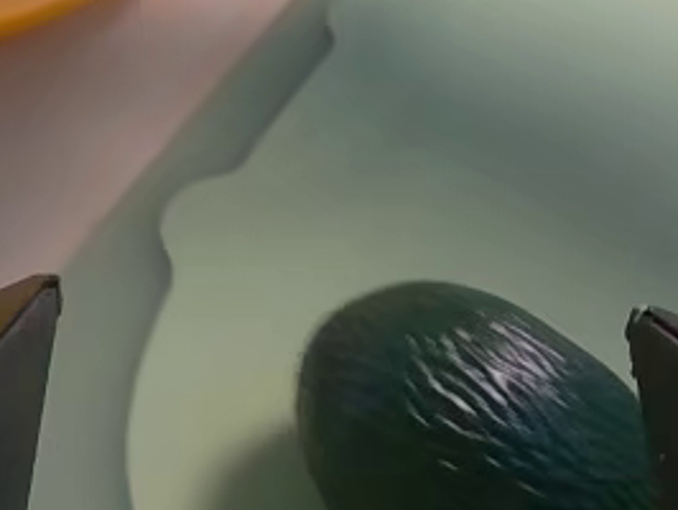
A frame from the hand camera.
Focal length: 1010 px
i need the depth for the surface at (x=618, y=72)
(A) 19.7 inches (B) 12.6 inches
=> B
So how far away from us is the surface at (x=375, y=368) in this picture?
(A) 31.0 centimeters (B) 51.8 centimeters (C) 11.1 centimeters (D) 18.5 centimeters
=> D
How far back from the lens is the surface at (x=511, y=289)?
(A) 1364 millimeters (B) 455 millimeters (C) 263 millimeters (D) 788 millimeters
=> C
